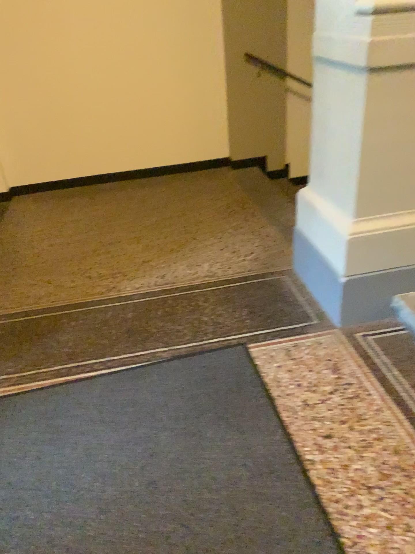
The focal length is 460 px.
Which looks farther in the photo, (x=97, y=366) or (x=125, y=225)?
(x=125, y=225)

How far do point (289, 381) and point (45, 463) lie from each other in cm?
103

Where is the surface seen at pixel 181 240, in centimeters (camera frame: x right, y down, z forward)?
(-18, -22, 330)

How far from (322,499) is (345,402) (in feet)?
1.47

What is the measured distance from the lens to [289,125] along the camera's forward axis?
4.57 metres

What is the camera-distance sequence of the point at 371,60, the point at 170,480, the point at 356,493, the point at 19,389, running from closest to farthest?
the point at 356,493 < the point at 170,480 < the point at 371,60 < the point at 19,389

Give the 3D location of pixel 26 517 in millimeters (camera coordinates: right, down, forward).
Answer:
(-614, 835, 1563)

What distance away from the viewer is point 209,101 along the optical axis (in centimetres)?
438

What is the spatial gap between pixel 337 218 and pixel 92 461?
1505mm

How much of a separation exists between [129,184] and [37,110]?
1032 millimetres

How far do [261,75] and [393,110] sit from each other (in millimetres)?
2644

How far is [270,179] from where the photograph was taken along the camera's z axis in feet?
13.9

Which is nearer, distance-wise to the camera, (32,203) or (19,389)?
(19,389)

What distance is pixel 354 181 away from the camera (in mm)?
1998

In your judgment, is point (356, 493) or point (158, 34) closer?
point (356, 493)

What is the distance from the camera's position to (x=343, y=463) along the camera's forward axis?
1.62 meters

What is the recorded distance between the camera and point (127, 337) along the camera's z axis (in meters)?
2.36

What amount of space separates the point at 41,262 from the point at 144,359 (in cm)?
141

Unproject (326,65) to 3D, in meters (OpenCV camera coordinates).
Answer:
(0.56, -0.97, 2.16)

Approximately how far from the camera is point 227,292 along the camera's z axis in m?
2.66

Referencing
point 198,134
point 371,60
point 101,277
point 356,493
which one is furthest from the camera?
point 198,134

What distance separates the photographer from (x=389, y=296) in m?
2.26

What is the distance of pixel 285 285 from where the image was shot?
265 cm
